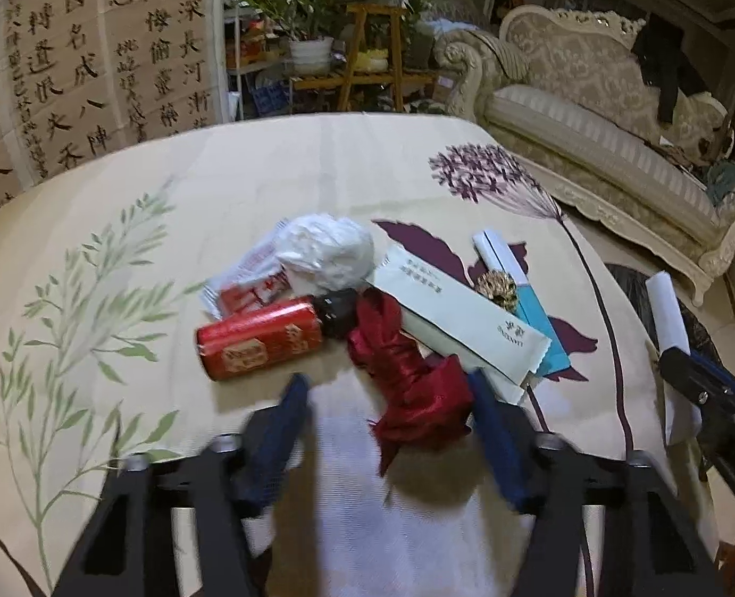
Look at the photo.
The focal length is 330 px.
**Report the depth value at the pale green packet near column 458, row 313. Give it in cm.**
14 cm.

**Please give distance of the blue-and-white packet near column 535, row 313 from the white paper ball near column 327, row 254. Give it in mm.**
107 mm.

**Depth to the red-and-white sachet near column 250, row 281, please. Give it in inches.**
6 in.

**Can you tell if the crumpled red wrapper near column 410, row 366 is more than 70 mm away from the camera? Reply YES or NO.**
YES.

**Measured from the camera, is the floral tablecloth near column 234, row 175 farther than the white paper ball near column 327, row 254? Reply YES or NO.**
YES.

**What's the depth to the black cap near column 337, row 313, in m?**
0.13 m.

